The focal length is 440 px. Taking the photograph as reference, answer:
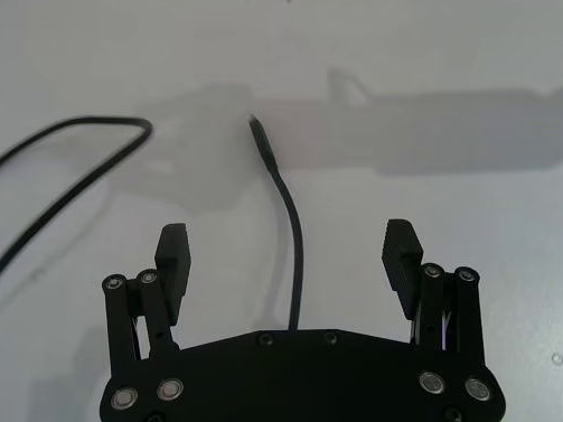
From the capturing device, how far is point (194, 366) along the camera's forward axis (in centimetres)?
11.2

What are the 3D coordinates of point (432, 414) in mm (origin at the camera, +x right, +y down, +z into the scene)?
(34, 46, 100)

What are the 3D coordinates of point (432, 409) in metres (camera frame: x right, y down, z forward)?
(0.035, 0.046, 0.102)

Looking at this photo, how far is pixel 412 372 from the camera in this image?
11.1 cm

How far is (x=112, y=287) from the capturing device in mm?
150

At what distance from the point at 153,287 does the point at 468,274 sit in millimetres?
108

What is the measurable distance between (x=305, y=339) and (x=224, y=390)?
0.026 m

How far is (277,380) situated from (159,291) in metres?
0.060

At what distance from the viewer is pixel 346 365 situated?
4.42 inches

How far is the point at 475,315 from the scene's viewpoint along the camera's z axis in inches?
5.59

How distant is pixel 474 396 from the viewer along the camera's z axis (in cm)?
10.5

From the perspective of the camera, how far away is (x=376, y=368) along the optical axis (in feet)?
0.366

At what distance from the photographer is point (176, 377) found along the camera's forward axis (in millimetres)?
109

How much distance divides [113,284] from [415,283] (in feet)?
0.345

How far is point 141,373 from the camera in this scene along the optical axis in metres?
0.110

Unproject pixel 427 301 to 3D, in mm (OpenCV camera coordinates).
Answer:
(48, 30, 146)

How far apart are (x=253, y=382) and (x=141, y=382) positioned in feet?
0.091
